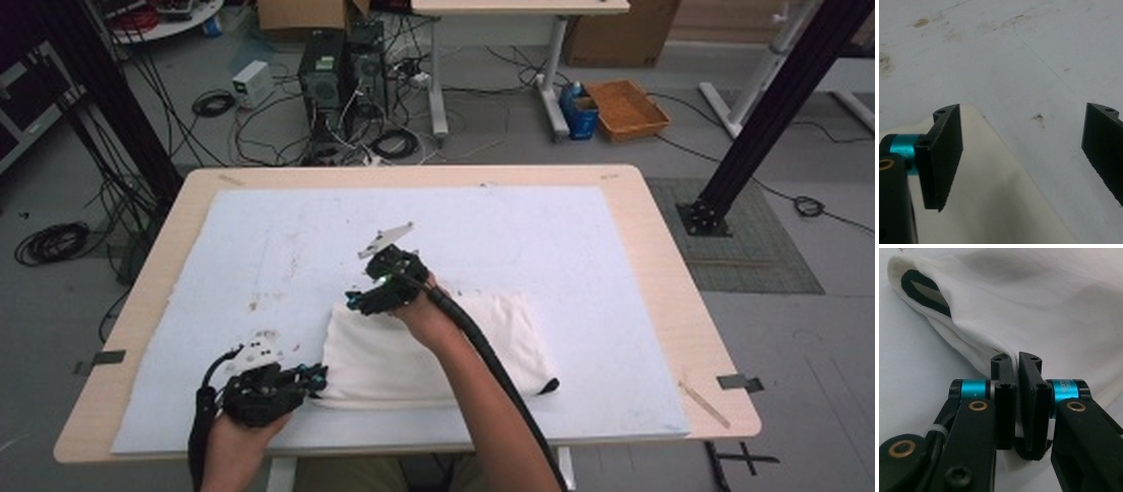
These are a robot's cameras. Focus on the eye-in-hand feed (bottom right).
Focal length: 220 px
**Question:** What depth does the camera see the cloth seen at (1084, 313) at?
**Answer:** 7.9 in

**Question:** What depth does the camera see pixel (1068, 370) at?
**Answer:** 6.4 in

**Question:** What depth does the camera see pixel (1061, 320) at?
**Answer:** 7.4 in

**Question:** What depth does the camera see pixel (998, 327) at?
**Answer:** 6.5 in

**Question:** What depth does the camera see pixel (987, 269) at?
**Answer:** 7.6 in

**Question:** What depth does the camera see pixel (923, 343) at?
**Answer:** 5.8 in

